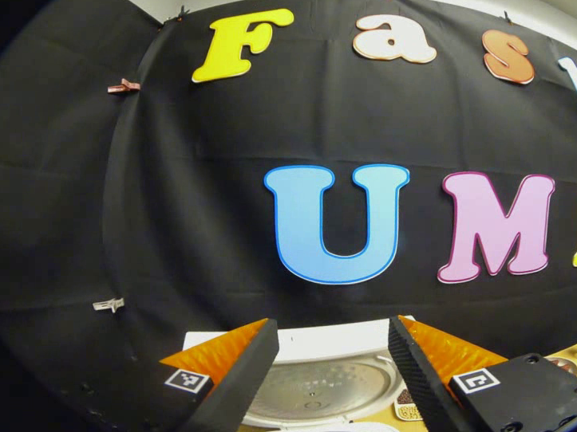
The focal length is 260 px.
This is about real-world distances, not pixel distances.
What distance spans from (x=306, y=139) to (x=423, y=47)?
0.475 meters

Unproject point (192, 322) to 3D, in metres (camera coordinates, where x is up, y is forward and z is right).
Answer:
(-0.346, 0.645, -0.288)

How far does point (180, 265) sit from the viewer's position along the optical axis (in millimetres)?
640

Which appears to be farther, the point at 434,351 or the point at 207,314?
the point at 207,314

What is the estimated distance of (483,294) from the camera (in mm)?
482

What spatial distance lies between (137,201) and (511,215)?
101.9cm

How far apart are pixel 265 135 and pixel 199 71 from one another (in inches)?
14.23

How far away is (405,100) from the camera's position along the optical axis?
524 mm

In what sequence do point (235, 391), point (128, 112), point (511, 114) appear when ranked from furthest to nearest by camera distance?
point (128, 112) → point (511, 114) → point (235, 391)

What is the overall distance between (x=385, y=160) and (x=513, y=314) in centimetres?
59.3

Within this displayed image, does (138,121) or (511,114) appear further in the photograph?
(138,121)

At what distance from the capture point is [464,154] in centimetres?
49.6

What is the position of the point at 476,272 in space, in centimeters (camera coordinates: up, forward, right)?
(-16.7, 49.0, 45.6)

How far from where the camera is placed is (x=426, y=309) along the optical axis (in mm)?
521

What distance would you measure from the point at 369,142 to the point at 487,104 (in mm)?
372

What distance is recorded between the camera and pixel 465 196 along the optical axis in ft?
1.629

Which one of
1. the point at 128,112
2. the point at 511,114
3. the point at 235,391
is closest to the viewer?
the point at 235,391

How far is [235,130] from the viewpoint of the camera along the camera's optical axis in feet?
2.024

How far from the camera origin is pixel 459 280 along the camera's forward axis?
502 mm

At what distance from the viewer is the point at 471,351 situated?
7.6 cm

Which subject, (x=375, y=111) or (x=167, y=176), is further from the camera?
(x=167, y=176)

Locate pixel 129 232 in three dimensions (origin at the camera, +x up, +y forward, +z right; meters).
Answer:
(-0.058, 0.648, -0.473)

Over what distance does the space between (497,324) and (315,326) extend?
1.632 feet
